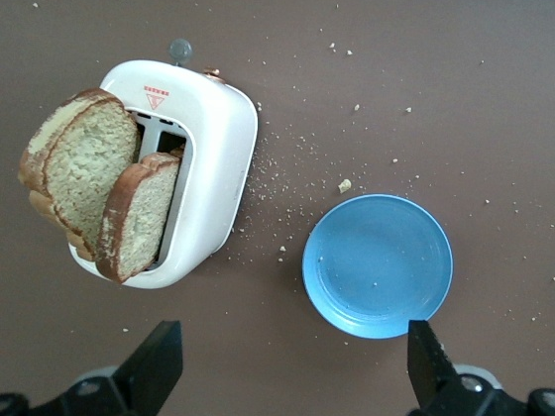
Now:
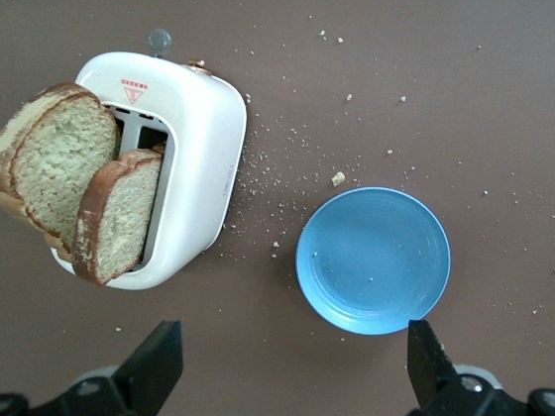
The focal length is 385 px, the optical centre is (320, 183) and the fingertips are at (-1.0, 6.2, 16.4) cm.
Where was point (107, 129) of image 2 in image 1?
[129, 133]
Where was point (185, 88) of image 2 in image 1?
[204, 96]
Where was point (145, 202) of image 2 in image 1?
[163, 204]
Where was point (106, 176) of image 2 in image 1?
[131, 177]
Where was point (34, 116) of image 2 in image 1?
[66, 119]
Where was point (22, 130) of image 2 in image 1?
[55, 132]
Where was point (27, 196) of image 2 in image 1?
[56, 195]
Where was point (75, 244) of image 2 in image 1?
[100, 241]
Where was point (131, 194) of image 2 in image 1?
[152, 195]
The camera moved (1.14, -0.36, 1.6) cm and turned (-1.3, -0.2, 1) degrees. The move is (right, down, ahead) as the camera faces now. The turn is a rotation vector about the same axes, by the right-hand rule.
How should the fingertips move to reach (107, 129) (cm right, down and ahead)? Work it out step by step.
Match in image 1: (129, 133)
Lens distortion: small
Corrected for the turn = (129, 133) rotated by (1.3, 0.2, -1) degrees = (129, 128)
Disparity in x = 129 - 107 = 22 px
Pixels from centre = 129 - 320 = -191 px
Depth = (focal length · move right - pixels from centre · move ahead) / disparity = (385 · 1.14 - (-191) · 1.6) / 22 = (438.9 - (-305.6)) / 22 = 744.5 / 22 = 33.8 cm
Right of the camera ≈ -18.9 cm
Down from the camera ≈ -4.9 cm
From the fingertips = (right, down, depth) - fingertips = (-18.9, -4.9, 33.8) - (-1.0, 6.2, 16.4) = (-17.9, -11.1, 17.4) cm
Would closing now pinch that exact spot? no
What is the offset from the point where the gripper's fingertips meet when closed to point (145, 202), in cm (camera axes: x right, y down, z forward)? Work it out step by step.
Match in image 1: (163, 204)
Lens distortion: small
Corrected for the turn = (163, 204) rotated by (1.3, 0.2, -1) degrees = (165, 198)
Disparity in x = 165 - 145 = 20 px
Pixels from centre = 165 - 320 = -155 px
Depth = (focal length · move right - pixels from centre · move ahead) / disparity = (385 · 1.14 - (-155) · 1.6) / 20 = (438.9 - (-248)) / 20 = 686.9 / 20 = 34.3 cm
Right of the camera ≈ -15.8 cm
Down from the camera ≈ 1.7 cm
From the fingertips = (right, down, depth) - fingertips = (-15.8, 1.7, 34.3) - (-1.0, 6.2, 16.4) = (-14.8, -4.5, 17.9) cm
Would closing now pinch that exact spot? no
